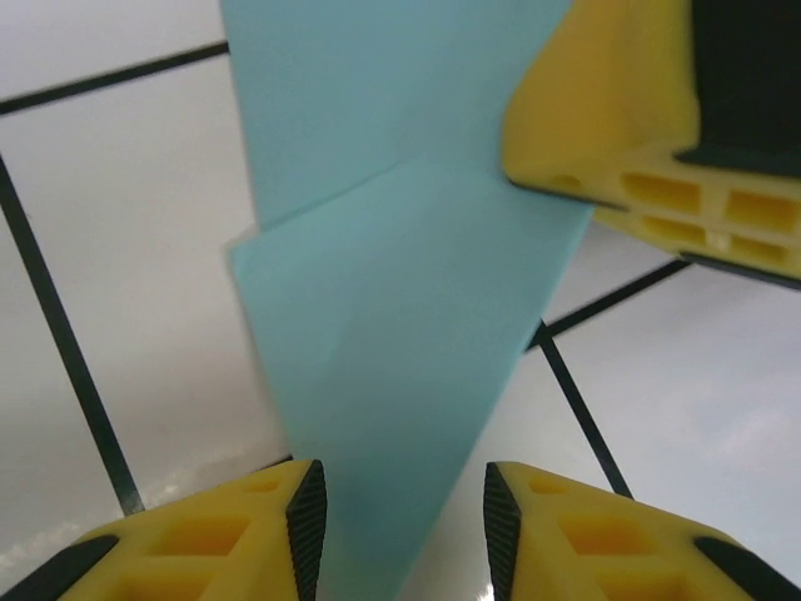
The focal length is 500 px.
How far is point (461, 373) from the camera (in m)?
0.119
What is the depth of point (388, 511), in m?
0.110
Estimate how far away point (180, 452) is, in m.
0.105
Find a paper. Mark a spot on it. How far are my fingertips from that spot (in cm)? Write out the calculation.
Where the fingertips would meet: at (405, 483), depth ≈ 9.4 cm
Paper: at (401, 276), depth ≈ 12.0 cm
Forward = object depth - fingertip depth = 12.0 - 9.4 = 2.6 cm
Right of the fingertips ≈ -0.1 cm
Down from the fingertips ≈ -4.1 cm
Straight-line distance = √(forward² + right² + down²) = √(2.6² + (-0.1)² + (-4.1)²) = 4.9 cm
